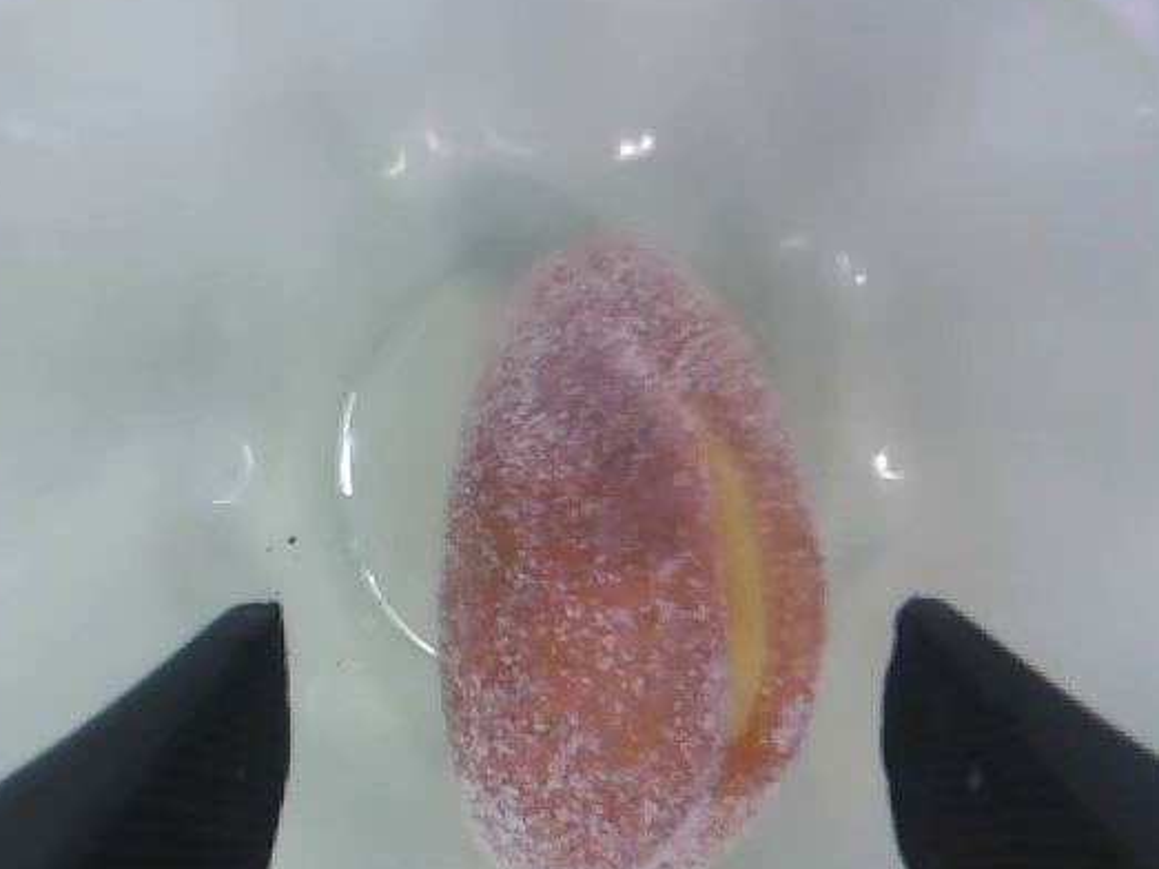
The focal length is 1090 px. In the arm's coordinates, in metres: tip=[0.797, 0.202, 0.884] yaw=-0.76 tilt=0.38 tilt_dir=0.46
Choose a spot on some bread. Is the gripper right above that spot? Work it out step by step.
Bread: pixel (623, 559)
Spot straight below the gripper: (546, 600)
Offset right in the image ≈ 0.011 m
Offset up in the image ≈ 0.006 m
Image right, in the arm's axes = (cos(yaw), sin(yaw)) = (cos(-0.76), sin(-0.76)) = (0.725, -0.689)
Image up, in the arm's axes = (-sin(yaw), cos(yaw)) = (0.689, 0.725)
Move = offset right · image right + offset up · image up = 0.011 · (0.725, -0.689) + 0.006 · (0.689, 0.725) = (0.012, -0.003) m
New position = tip + move = (0.797, 0.202) + (0.012, -0.003) = (0.809, 0.199) m
Distance to move = √(0.012² + (-0.003)²) = 0.012 m
Lined up (within 0.02 m)? 0.012 < 0.02, so yes
